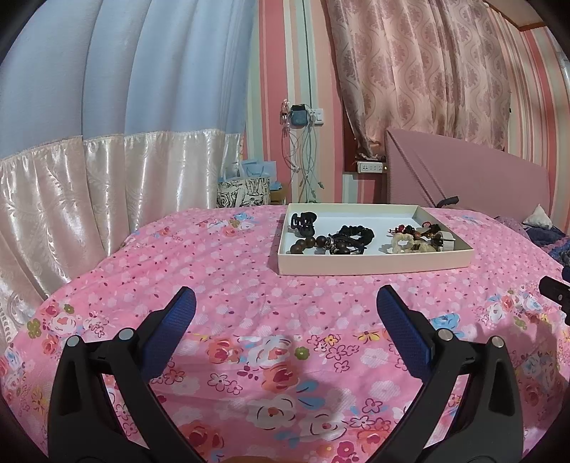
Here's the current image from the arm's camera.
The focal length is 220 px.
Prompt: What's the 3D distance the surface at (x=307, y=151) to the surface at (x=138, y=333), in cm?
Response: 116.8

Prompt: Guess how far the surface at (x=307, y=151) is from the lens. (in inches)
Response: 44.4

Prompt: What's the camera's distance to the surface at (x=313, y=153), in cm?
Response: 112.9

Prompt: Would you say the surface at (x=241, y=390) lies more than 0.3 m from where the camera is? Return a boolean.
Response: false

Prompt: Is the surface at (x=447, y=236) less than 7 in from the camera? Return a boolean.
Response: false

